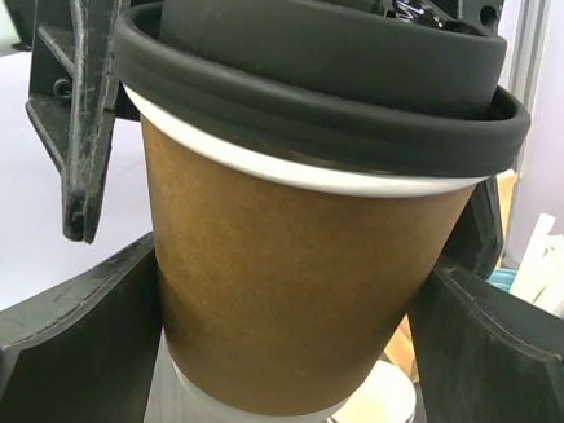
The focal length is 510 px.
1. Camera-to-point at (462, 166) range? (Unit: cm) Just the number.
8.3
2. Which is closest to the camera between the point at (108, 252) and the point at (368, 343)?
point at (368, 343)
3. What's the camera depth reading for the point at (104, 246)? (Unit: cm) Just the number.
76.3
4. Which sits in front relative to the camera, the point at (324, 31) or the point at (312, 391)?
point at (324, 31)
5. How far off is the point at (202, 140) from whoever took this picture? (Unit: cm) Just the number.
8.2
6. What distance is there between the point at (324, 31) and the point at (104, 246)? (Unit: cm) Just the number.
74.8
